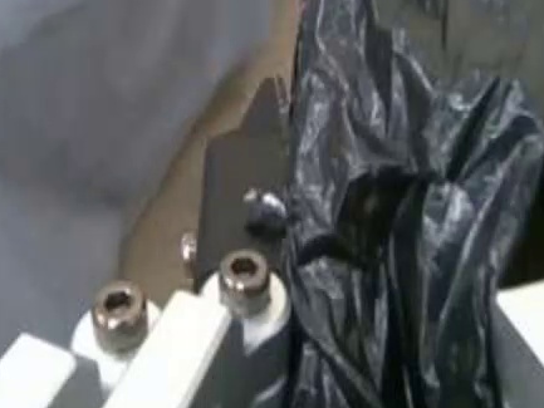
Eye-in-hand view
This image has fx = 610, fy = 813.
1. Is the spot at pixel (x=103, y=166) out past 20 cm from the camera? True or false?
true
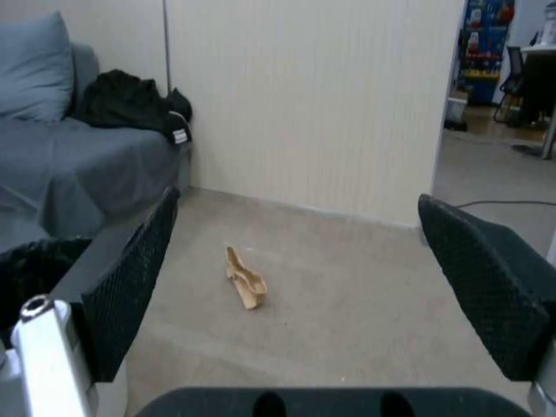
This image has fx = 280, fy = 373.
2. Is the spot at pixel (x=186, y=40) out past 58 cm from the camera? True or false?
true
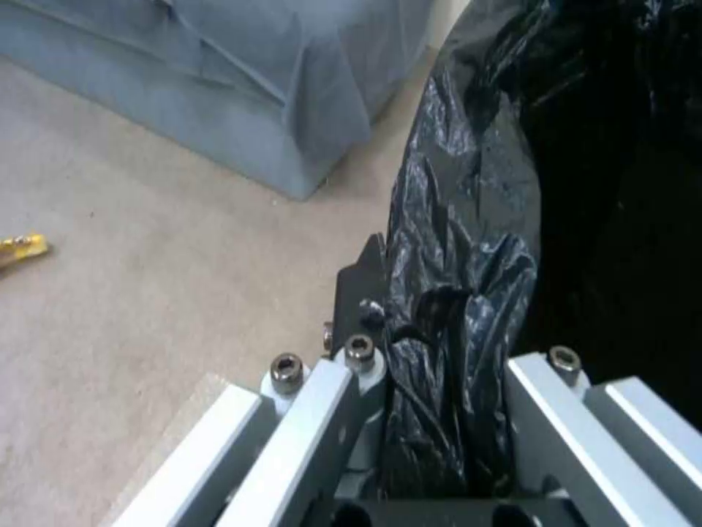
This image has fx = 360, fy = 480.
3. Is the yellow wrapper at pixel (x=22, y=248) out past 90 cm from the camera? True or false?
false
